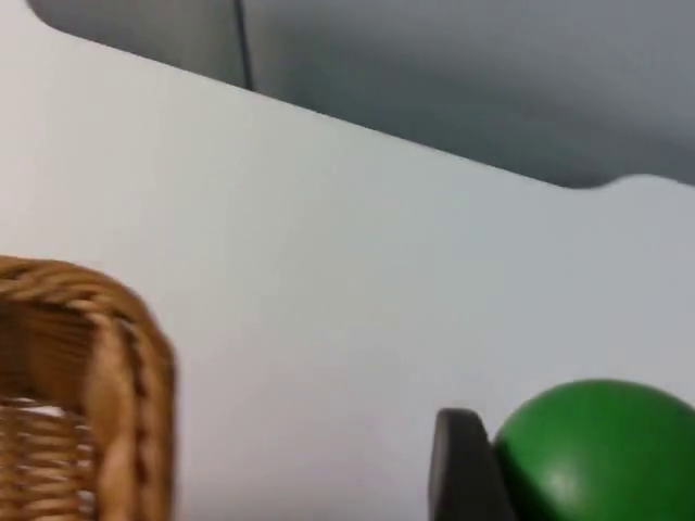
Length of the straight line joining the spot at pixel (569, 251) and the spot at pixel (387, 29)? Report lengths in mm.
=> Roughly 173 millimeters in a straight line.
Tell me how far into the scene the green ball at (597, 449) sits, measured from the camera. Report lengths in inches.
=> Looks like 4.1 inches.
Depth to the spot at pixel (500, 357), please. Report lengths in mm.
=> The spot at pixel (500, 357) sits about 351 millimeters away.
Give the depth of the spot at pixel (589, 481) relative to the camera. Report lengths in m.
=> 0.101 meters or so.
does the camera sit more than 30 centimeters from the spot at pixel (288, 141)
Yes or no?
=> yes
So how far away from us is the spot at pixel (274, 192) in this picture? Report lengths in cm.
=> That's 37.6 centimeters.
